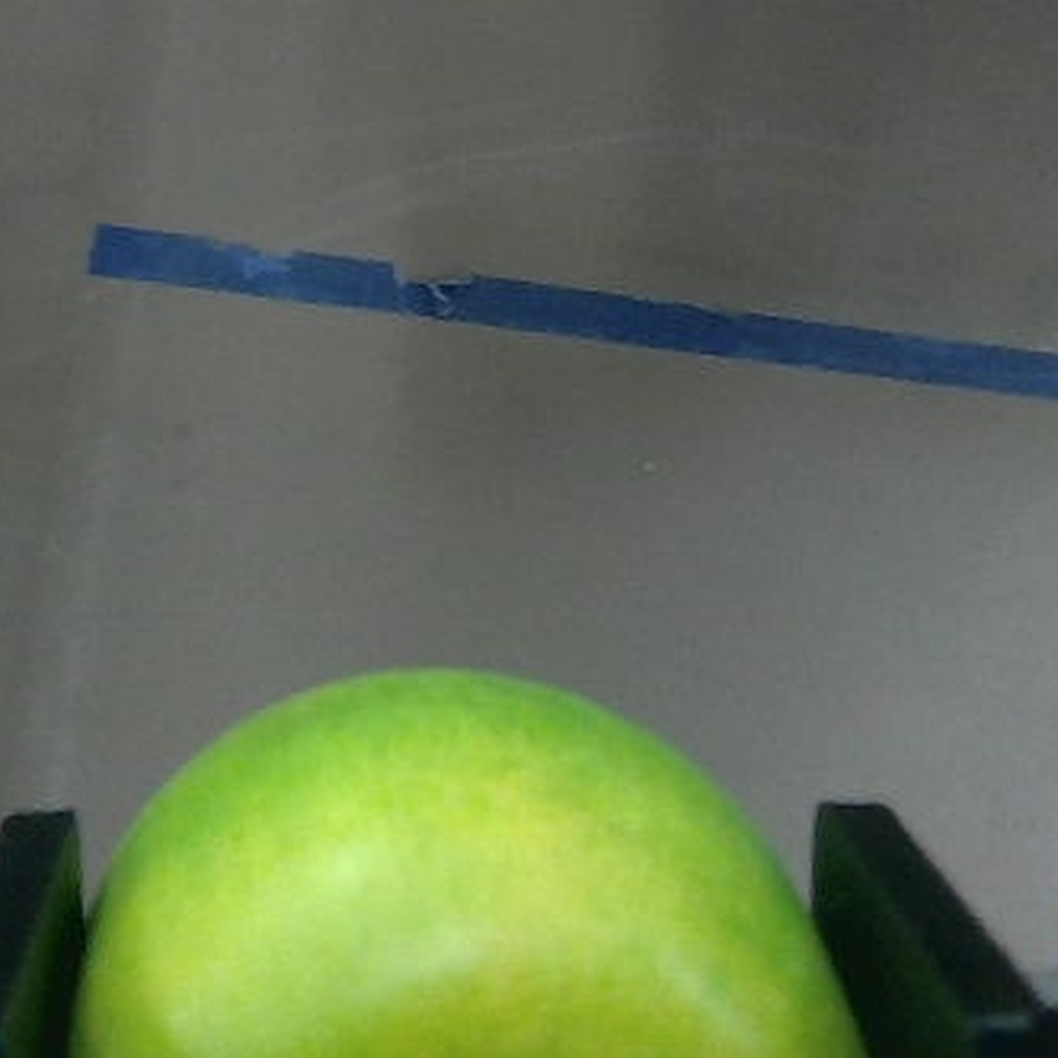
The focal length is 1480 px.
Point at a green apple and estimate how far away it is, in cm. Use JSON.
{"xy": [420, 883], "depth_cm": 13.7}
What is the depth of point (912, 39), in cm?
31.2
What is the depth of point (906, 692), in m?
0.334
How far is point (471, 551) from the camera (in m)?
0.310
